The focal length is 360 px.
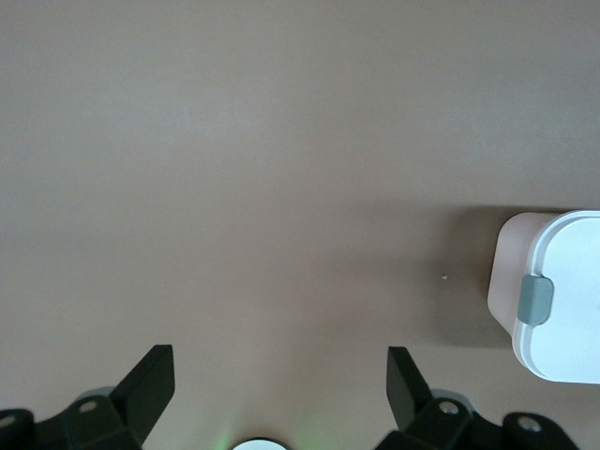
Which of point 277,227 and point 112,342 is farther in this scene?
point 112,342

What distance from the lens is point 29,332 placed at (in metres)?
0.66

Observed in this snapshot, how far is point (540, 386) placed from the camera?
2.205 ft

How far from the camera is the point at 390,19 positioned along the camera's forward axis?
54.6 centimetres

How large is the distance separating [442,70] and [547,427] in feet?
1.89

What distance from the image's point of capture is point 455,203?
60.3 centimetres

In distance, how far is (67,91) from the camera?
1.874 ft

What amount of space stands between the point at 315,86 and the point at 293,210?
0.654 feet

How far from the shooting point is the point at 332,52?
1.827 ft

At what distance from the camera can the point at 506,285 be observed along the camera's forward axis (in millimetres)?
547

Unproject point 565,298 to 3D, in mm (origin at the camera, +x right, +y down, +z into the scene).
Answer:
(342, 91, 469)

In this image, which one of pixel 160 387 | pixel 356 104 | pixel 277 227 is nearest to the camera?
pixel 160 387

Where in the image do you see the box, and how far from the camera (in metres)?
(553, 300), 0.469 metres

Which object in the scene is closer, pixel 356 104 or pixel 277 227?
pixel 356 104

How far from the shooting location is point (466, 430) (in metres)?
0.10

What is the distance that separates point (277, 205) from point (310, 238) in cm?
7.9

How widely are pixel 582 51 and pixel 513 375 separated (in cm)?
55.8

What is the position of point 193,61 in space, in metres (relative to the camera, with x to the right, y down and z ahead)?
(-0.170, -0.260, 0.561)
